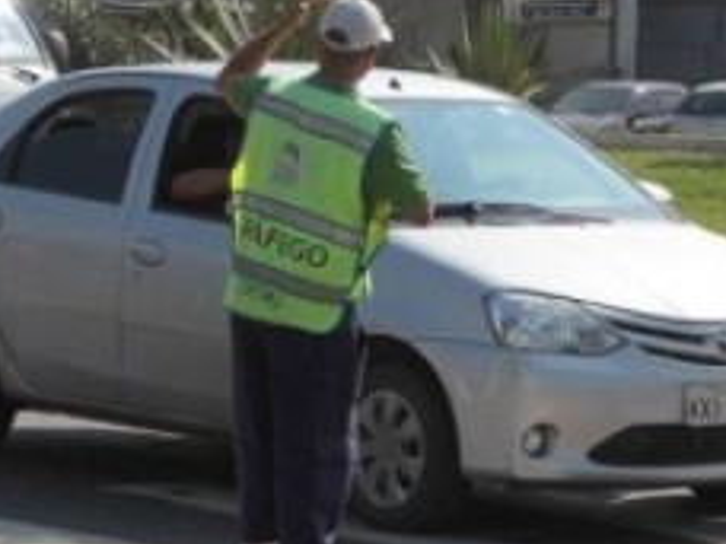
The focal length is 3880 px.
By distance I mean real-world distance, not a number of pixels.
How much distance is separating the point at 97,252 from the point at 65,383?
53 cm

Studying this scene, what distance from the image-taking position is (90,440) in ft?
50.9

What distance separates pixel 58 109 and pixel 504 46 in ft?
51.0

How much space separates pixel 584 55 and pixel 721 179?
30085mm

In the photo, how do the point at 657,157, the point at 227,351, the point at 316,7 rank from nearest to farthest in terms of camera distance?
the point at 316,7 < the point at 227,351 < the point at 657,157

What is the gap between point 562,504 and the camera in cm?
1388

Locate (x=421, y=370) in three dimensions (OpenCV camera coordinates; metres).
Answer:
(0.19, 0.32, 12.76)

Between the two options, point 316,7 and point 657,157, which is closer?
point 316,7

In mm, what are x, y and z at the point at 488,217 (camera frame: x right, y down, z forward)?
(432, -186, 13330)

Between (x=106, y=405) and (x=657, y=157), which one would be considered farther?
(x=657, y=157)

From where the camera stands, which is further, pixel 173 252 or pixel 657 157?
pixel 657 157

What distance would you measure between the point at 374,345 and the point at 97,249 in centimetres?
144

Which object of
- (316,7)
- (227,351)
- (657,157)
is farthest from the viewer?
(657,157)

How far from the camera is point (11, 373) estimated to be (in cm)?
1432

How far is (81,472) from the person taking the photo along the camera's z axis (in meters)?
14.6

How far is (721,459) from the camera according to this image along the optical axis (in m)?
12.7

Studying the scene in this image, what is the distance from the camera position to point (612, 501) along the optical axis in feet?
45.8

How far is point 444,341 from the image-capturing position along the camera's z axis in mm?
12638

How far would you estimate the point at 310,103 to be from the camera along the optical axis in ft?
35.2

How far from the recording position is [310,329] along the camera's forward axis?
34.6ft

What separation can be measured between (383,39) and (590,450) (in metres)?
2.25

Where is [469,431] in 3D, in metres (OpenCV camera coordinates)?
(0.35, 0.52, 12.59)

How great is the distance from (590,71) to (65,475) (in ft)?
155
